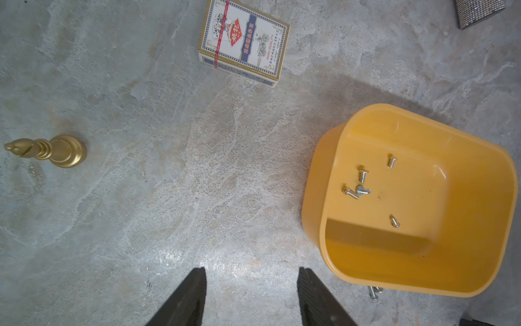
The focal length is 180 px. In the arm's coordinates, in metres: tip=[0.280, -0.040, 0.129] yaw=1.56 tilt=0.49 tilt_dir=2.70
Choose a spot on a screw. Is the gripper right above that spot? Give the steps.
Screw: at (361, 190)
Where the gripper would land: (231, 214)
Offset right in the picture ≈ 0.164 m
Offset up in the picture ≈ 0.022 m
Picture right, in the arm's axes = (cos(yaw), sin(yaw)) = (cos(1.56), sin(1.56)) = (0.011, 1.000)
Picture up, in the arm's axes = (-sin(yaw), cos(yaw)) = (-1.000, 0.011)
Move = offset right × picture right + offset up × picture up = 0.164 × (0.011, 1.000) + 0.022 × (-1.000, 0.011) = (-0.020, 0.164) m
Goal = tip + move = (0.280, -0.040) + (-0.020, 0.164) = (0.260, 0.124) m
Distance to move = √((-0.020)² + 0.164²) = 0.165 m
Lined up (within 0.02 m)? 0.165 ≥ 0.02, so no
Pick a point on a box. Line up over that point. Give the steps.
Box: at (254, 40)
Where the gripper would land: (231, 214)
Offset right in the picture ≈ 0.022 m
Offset up in the picture ≈ 0.174 m
Picture right, in the arm's axes = (cos(yaw), sin(yaw)) = (cos(1.56), sin(1.56)) = (0.011, 1.000)
Picture up, in the arm's axes = (-sin(yaw), cos(yaw)) = (-1.000, 0.011)
Move = offset right × picture right + offset up × picture up = 0.022 × (0.011, 1.000) + 0.174 × (-1.000, 0.011) = (-0.174, 0.024) m
Goal = tip + move = (0.280, -0.040) + (-0.174, 0.024) = (0.106, -0.016) m
Distance to move = √((-0.174)² + 0.024²) = 0.176 m
Lined up already (within 0.02 m)? 0.176 ≥ 0.02, so no
